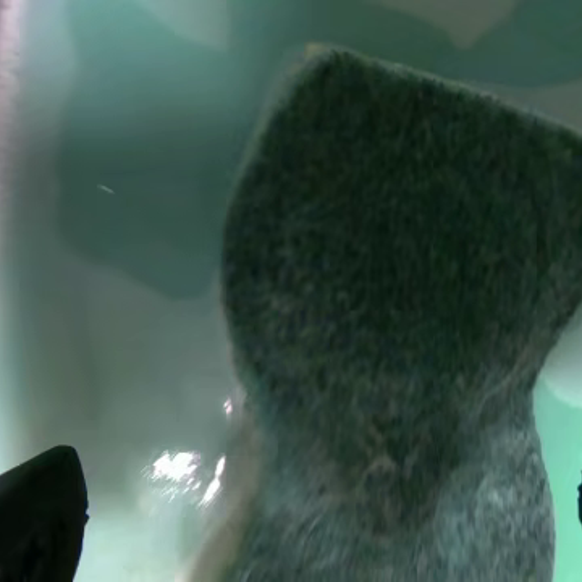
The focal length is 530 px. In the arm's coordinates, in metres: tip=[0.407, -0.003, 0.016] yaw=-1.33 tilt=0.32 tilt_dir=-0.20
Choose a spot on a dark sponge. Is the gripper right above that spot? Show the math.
Dark sponge: at (435, 215)
Spot straight below the gripper: (318, 436)
Error right in the image ≈ 0.015 m
Error up in the image ≈ 0.048 m
Image right, in the arm's axes = (cos(yaw), sin(yaw)) = (cos(-1.33), sin(-1.33)) = (0.238, -0.971)
Image up, in the arm's axes = (-sin(yaw), cos(yaw)) = (0.971, 0.238)
Move = error right * image right + error up * image up = 0.015 * (0.238, -0.971) + 0.048 * (0.971, 0.238) = (0.050, -0.003) m
Goal = tip + move = (0.407, -0.003) + (0.050, -0.003) = (0.457, -0.006) m
Distance to move = sqrt(0.050^2 + (-0.003)^2) = 0.050 m
Lined up (within 0.02 m)? 0.050 >= 0.02, so no
